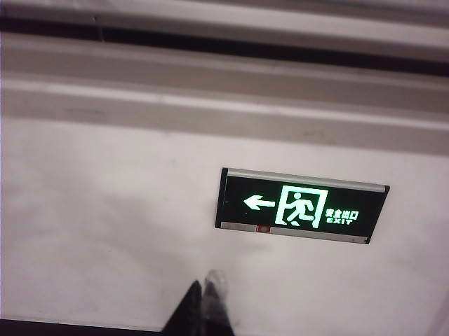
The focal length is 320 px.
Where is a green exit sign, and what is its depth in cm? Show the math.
Location: (257, 201)
Edges: (219, 197), (378, 214)
Size in pixels = sqrt((378 - 219)^2 + (214 - 197)^2) = 160 px
Real size: about 37.8 cm
Depth = focal length * real size / size in pixels = 320 * 37.8 / 160 = 75.6 cm
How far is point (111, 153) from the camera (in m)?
0.691
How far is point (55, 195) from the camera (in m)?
0.731
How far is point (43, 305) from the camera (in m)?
0.881
